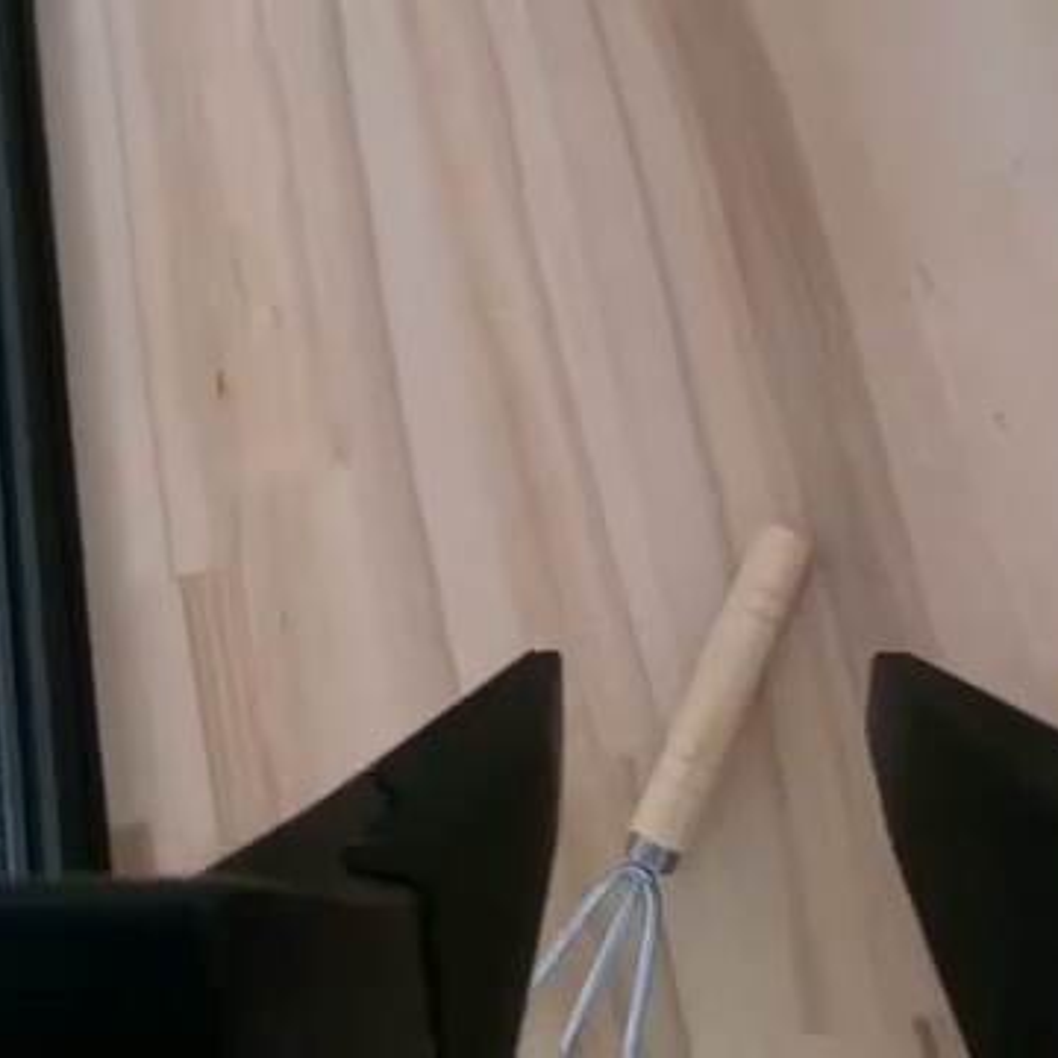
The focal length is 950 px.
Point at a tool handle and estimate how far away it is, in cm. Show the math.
Position in the image: (756, 606)
Endpoints: (654, 846), (789, 532)
Size in the image = √((789 - 654)² + (846 - 532)²) = 342 px
Actual size ≈ 9.0 cm
Distance = focal length × actual size / size in the image = 950 × 9.0 / 342 = 25.0 cm
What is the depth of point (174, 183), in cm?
35.3
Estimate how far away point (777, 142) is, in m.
0.294
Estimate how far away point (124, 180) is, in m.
0.359
